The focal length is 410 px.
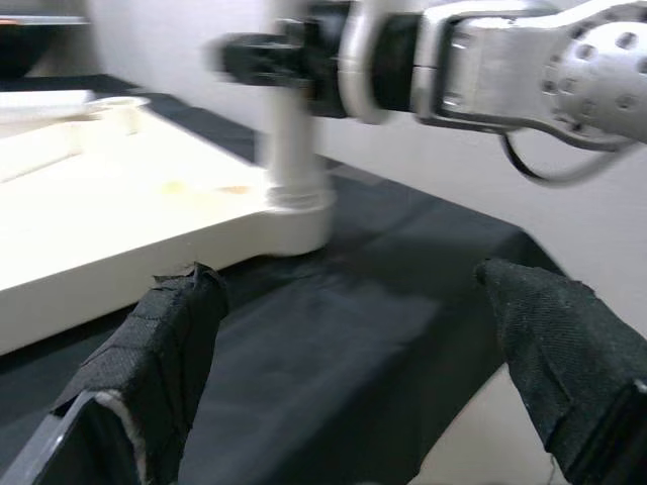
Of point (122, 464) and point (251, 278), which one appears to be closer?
point (122, 464)

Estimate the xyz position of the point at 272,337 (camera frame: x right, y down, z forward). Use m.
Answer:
(-0.030, 0.054, 0.234)

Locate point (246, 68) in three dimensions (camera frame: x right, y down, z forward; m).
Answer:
(-0.045, -0.103, 0.238)

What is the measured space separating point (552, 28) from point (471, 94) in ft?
0.136

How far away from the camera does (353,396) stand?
8.17 inches

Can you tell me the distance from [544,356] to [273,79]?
21.3 centimetres

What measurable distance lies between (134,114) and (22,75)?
0.571 metres

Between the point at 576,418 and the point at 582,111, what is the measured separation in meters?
0.159

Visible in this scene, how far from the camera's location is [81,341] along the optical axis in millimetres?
230

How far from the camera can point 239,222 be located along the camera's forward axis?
0.937 feet

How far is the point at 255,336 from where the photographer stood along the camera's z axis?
235 mm

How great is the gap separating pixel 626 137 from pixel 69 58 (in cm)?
106.6

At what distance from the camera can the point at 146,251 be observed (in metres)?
0.249

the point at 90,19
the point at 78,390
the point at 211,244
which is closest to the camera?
the point at 78,390

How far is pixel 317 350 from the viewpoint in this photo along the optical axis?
0.227 metres

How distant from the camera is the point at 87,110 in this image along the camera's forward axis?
19.34 inches

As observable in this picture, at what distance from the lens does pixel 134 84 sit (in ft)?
2.761

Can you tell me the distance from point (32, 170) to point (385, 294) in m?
0.359

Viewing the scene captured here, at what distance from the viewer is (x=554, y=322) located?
76 mm

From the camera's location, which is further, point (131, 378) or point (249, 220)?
point (249, 220)

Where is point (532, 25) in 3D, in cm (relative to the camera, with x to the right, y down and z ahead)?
(9.2, -9.6, 17.8)

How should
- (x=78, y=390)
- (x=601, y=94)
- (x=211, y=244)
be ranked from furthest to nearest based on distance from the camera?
(x=211, y=244)
(x=601, y=94)
(x=78, y=390)

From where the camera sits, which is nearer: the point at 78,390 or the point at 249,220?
the point at 78,390
